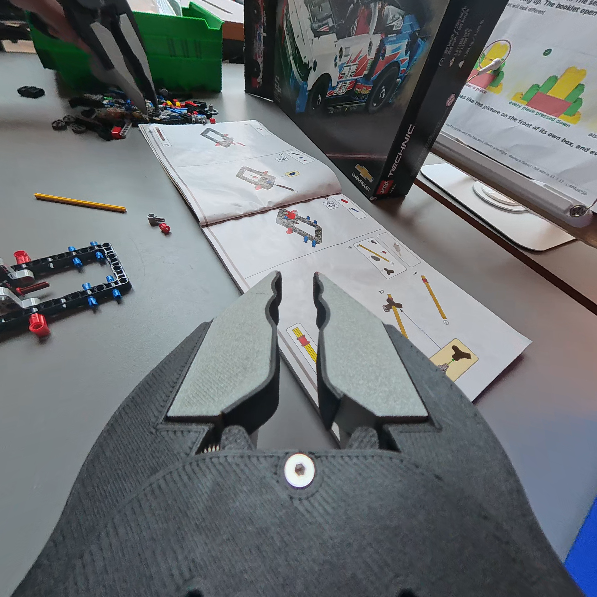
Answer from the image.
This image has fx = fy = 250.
Along the camera's viewing axis, the point at (365, 384) is 7.2 centimetres out.
The estimated depth of the point at (513, 131) from the camera is 28.5 centimetres.
From the look of it, the point at (234, 178) is 32.4 centimetres from the camera.
Measured from the camera, the point at (183, 276) is 22.3 centimetres away.
